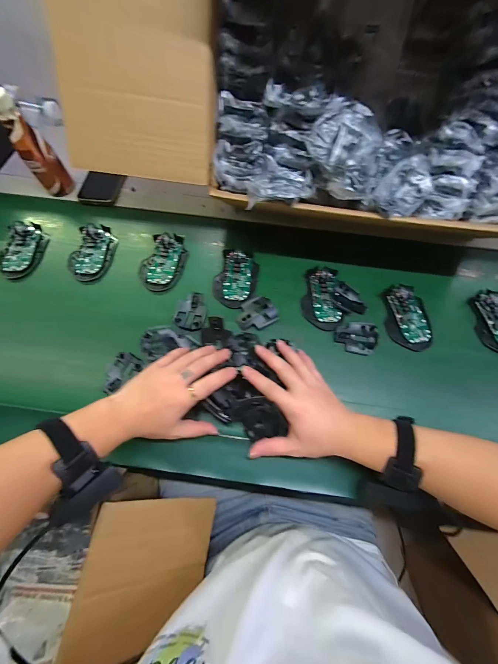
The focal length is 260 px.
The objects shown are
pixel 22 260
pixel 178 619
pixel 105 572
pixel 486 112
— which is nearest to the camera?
pixel 178 619

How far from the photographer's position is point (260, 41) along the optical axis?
0.333 m

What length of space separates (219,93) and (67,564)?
64.9 centimetres

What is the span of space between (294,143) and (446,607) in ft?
3.714

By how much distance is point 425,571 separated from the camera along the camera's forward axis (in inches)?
29.34

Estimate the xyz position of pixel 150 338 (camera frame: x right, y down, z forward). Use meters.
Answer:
(-0.155, 0.010, 0.415)

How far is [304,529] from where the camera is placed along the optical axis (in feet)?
1.282

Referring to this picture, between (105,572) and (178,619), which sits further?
(105,572)

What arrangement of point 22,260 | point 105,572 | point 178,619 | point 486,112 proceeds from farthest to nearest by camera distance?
point 22,260, point 486,112, point 105,572, point 178,619

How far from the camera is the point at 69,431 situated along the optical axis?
274mm

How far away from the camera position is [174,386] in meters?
0.324

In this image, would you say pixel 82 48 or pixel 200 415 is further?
pixel 82 48

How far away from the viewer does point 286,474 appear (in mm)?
359

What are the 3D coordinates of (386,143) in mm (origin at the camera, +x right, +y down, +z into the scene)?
(196, -270, 379)

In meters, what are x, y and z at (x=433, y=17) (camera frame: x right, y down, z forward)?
(0.239, -0.407, 0.342)

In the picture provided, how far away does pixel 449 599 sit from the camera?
0.684m

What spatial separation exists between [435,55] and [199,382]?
1.751ft

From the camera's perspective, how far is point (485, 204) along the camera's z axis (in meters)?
0.378

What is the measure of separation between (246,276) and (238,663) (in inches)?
17.19

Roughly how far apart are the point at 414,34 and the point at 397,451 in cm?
54.1

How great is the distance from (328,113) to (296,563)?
0.550 metres

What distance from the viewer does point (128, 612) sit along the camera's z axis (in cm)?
30.7
